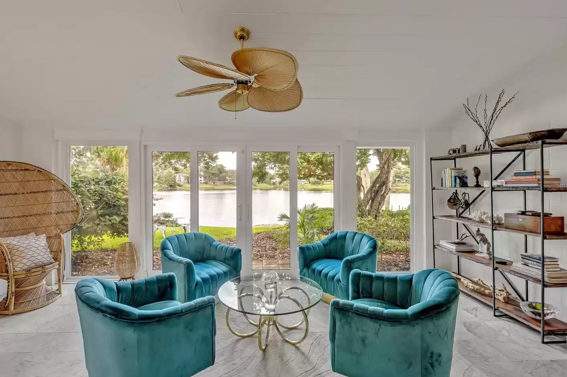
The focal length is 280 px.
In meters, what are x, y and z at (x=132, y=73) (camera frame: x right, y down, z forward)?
(-1.45, -1.10, 2.59)

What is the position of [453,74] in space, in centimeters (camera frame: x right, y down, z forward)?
(164, -111, 280)

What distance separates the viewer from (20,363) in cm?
204

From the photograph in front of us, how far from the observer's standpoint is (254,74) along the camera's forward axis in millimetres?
1597

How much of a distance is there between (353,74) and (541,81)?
5.66ft

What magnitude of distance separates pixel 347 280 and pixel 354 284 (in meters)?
0.43

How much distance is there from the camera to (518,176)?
2665mm

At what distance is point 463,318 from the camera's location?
9.54 ft

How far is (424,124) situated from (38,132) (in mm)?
5014

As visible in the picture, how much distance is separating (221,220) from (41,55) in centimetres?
252

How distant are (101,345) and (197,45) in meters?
2.19

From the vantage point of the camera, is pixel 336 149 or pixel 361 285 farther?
pixel 336 149

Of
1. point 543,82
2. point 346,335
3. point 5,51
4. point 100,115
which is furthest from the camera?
point 100,115

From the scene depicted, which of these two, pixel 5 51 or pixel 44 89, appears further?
pixel 44 89

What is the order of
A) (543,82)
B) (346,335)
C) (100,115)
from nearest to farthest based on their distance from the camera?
1. (346,335)
2. (543,82)
3. (100,115)

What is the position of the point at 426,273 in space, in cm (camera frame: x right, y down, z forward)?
(107, 64, 218)

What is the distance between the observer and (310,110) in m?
3.39

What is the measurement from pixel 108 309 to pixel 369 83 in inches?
114

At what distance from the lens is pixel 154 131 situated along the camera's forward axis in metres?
3.64

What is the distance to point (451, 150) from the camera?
3.48m

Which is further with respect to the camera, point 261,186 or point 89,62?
point 261,186

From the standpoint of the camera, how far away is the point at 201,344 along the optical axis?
1.76 metres

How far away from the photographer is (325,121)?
3.64 m
